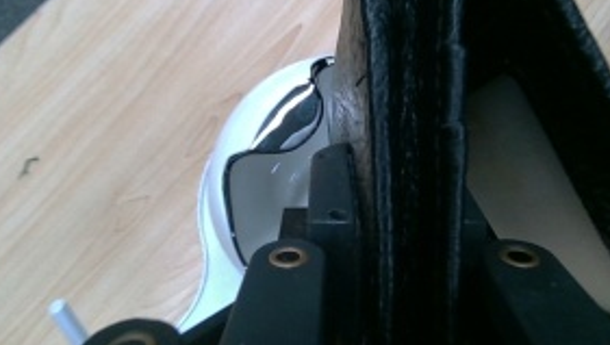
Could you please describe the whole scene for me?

A dark gripper is seen from above, with a tall, glossy black object with a textured surface between its jaws. Behind it, a rounded white object with a dark-edged, shiny inner area rests on a light wood-grain surface. A pale rod-like tip is also visible near the lower left.

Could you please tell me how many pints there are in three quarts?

Six pints.

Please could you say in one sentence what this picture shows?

It shows a close view from a gripper with a glossy black object between its jaws, above a rounded white object on a light wood-grain surface.

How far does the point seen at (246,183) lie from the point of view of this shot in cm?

21.7

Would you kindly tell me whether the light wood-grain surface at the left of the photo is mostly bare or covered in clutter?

It is mostly bare.

